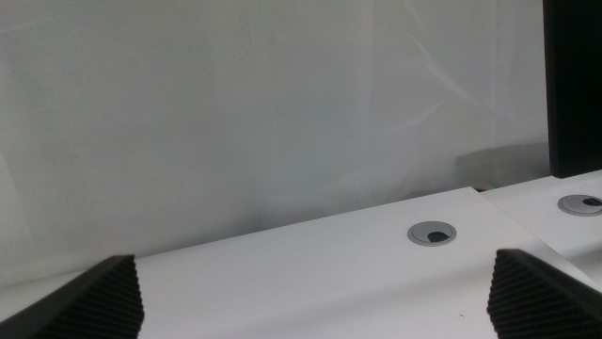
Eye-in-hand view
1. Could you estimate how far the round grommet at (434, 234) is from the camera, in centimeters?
52.3
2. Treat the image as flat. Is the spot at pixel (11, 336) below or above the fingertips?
below
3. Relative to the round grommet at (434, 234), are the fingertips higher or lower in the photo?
lower
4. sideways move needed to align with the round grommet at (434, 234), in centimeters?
15.7 right
